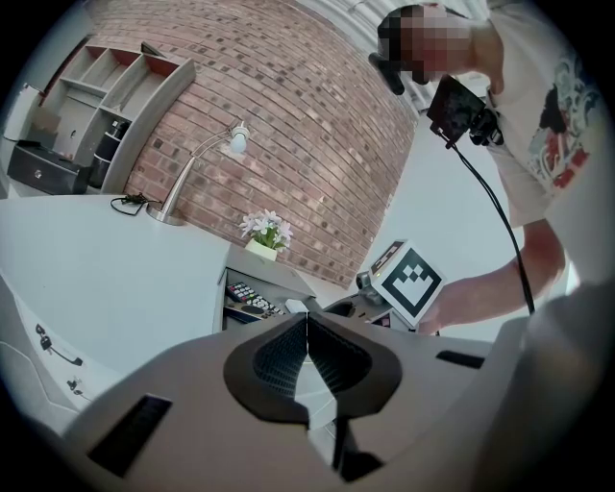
Judging by eye, the spot at (x=269, y=188) is 24.8 inches from the camera.
The spot at (x=226, y=237) is at a depth of 23.5 inches.
A straight line from the spot at (x=269, y=188) to the spot at (x=315, y=258) would be 17.6 inches long.
